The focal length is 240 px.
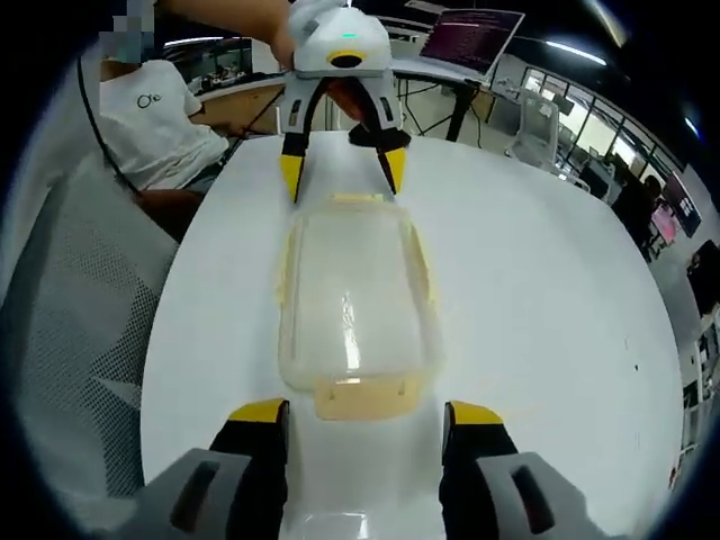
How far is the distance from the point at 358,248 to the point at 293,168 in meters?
0.099

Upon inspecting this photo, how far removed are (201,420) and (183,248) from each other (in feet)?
0.567

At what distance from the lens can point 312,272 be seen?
19.2 centimetres

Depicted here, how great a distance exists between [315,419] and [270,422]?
58 millimetres

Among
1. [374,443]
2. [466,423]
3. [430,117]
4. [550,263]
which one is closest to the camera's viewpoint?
[466,423]

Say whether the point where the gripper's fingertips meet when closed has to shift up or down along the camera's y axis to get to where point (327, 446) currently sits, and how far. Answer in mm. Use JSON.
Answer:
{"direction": "down", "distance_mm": 45}

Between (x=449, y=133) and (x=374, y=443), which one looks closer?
(x=374, y=443)

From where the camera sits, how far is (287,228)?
21.8 centimetres

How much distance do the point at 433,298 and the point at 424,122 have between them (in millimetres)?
3115

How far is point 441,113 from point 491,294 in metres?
3.462

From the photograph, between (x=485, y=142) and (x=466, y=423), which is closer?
(x=466, y=423)

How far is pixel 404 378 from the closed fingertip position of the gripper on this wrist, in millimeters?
29

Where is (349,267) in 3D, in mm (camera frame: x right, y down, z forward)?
(-10, -16, 198)

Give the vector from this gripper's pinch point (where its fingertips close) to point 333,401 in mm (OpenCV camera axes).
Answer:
(-28, 16, 6)

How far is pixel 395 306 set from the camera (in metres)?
0.181

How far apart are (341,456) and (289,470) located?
3.5cm

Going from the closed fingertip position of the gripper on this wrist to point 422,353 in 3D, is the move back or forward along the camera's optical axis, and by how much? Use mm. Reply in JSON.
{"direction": "forward", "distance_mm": 33}

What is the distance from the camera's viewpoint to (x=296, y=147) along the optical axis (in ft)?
0.615

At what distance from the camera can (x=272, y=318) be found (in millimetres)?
167

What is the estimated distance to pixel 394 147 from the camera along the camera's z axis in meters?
0.197

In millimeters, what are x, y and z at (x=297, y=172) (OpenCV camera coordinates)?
(-60, -107, 200)

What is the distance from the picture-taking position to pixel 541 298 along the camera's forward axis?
19.8 centimetres

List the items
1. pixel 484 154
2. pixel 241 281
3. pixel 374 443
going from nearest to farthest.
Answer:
pixel 374 443 < pixel 241 281 < pixel 484 154

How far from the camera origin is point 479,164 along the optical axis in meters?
0.353

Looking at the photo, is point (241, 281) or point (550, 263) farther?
point (550, 263)

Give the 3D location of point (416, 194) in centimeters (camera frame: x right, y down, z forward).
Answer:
(6.7, -11.1, 26.7)

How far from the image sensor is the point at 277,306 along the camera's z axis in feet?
0.568
